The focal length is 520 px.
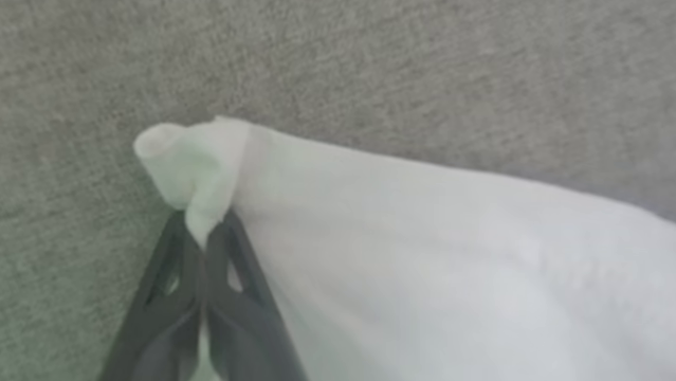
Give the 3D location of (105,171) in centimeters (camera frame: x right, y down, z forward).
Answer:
(-4.1, -0.3, 8.5)

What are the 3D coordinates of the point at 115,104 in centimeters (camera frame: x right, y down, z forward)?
(-3.8, -1.5, 8.5)

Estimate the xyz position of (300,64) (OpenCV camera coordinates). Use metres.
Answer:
(-0.007, -0.024, 0.097)

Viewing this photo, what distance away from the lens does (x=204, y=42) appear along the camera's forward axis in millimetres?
89

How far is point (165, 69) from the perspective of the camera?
0.286ft

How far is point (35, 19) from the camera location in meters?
0.078

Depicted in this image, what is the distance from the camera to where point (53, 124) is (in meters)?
0.081

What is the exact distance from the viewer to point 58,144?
82 mm

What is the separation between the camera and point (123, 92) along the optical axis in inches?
3.34

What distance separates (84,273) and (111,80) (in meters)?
0.035

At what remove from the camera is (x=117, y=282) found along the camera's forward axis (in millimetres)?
88

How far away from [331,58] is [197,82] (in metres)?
0.026

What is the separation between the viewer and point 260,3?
92 mm

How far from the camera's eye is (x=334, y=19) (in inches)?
3.86
